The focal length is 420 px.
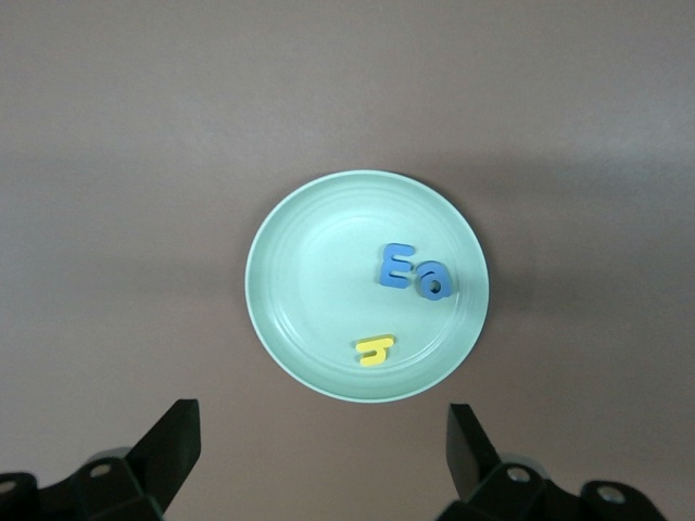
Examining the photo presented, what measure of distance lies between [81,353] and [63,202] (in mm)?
152

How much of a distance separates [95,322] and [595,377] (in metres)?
0.472

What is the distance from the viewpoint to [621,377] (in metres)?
0.364

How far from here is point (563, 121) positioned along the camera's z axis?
31.9 cm

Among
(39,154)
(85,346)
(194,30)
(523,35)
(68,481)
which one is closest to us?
(68,481)

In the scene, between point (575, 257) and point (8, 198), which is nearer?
point (575, 257)

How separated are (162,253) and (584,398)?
15.89 inches

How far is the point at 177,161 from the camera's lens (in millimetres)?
362

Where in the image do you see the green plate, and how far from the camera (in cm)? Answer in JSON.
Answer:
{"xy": [285, 326], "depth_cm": 37.9}

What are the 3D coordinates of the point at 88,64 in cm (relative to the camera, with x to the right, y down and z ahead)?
(-22.0, -16.9, 35.0)

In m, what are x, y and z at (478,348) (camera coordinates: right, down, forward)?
(0.113, 0.074, 0.373)

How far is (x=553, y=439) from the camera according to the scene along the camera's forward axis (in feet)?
1.268

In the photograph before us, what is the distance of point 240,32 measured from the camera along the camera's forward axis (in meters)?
0.330

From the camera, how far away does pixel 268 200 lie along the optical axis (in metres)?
0.362

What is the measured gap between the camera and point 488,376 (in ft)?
1.241

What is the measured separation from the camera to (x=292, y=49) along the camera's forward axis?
0.329 m

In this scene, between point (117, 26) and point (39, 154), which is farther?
point (39, 154)

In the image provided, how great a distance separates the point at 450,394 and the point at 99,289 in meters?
0.348
